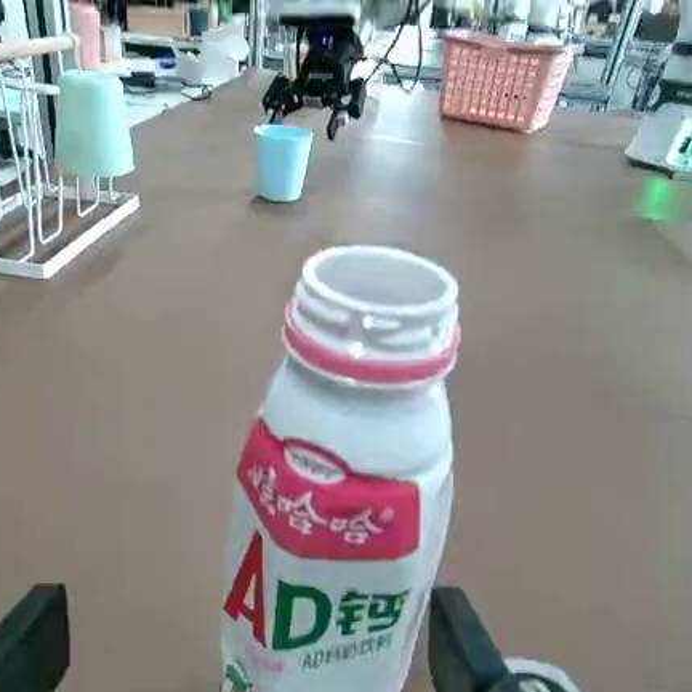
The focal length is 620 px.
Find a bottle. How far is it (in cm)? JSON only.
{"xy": [333, 563], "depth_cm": 15.4}
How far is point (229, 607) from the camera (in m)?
0.193
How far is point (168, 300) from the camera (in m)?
0.558
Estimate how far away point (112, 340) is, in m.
0.492
